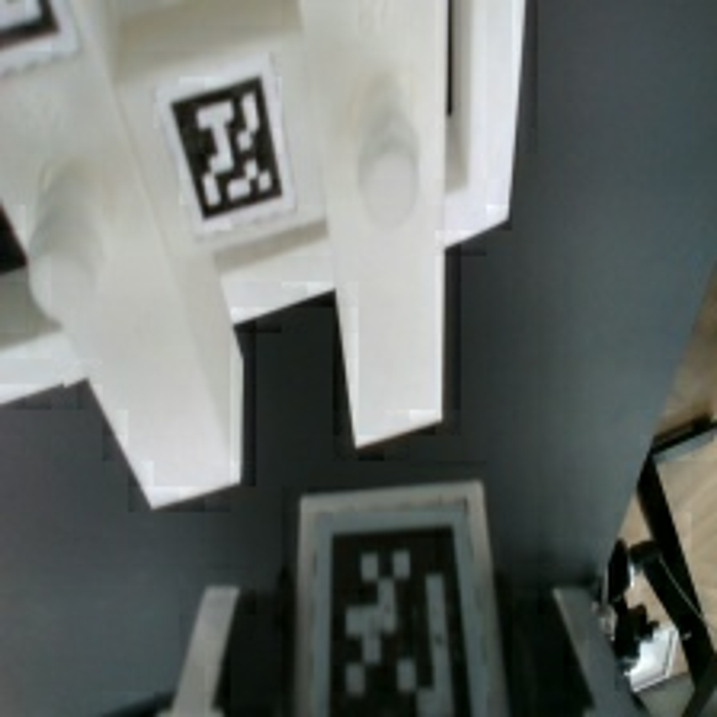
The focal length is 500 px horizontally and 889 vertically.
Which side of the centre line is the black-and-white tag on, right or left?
left
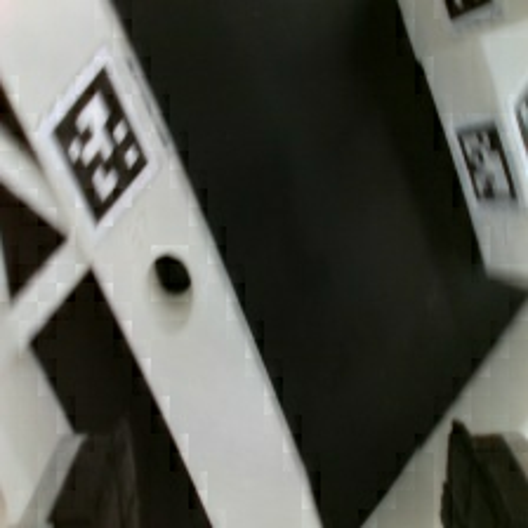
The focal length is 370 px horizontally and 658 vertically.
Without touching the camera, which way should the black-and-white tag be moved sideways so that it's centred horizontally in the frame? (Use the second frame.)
left
